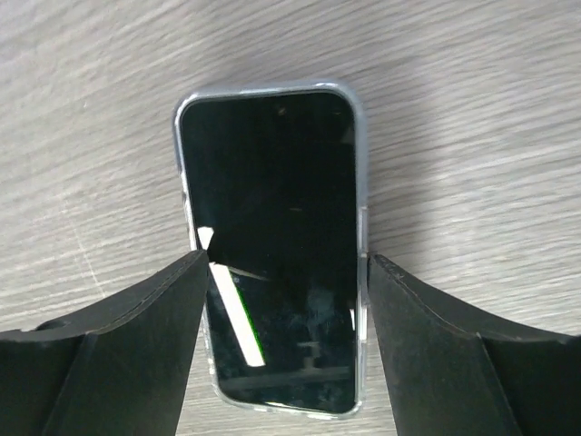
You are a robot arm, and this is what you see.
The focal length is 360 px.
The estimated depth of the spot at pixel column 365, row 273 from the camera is one hundred forty-three millimetres.
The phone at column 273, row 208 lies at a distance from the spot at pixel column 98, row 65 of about ninety-eight millimetres.
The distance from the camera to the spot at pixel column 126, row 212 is one hundred seventy millimetres.
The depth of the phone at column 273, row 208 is one hundred forty-two millimetres.
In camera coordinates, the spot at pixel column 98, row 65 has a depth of one hundred fifty-two millimetres.
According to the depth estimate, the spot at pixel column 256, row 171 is one hundred thirty-nine millimetres from the camera.
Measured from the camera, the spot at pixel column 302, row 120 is one hundred thirty millimetres away.
